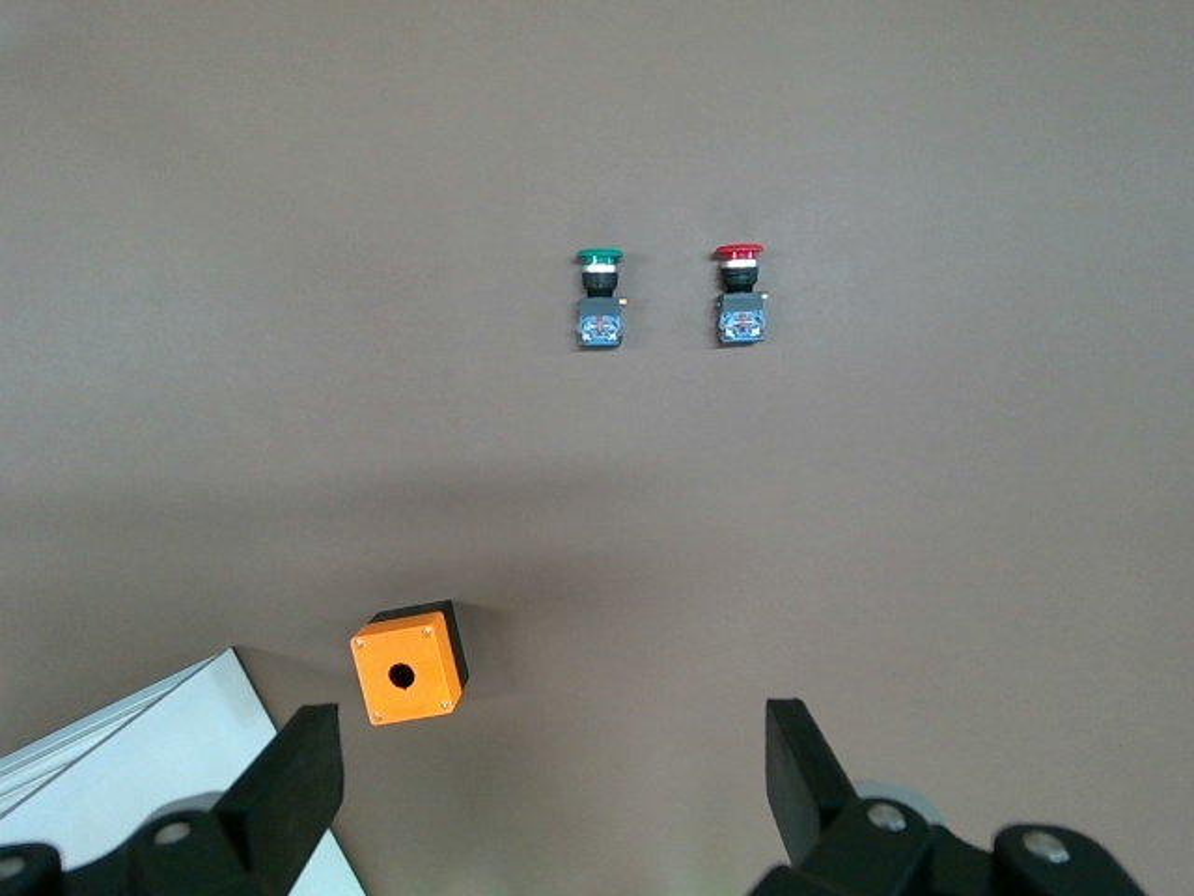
Query: Teleop here, how wide is the orange box located at (407, 654) so I can set the jaws? Spell it out.
Result: eight centimetres
Query: distance camera the orange box located at (407, 654)
Spell it out.
Result: fifty-nine centimetres
